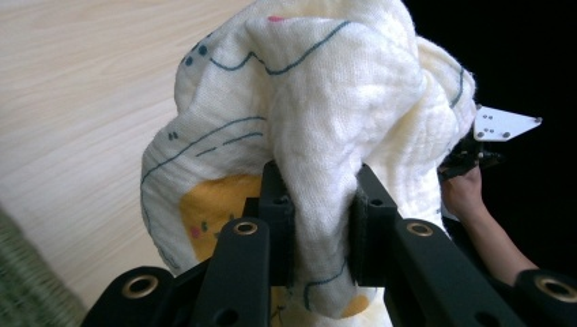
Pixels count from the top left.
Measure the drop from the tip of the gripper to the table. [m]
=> I'd estimate 0.217 m.
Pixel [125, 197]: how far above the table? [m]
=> Its height is 0.000 m.
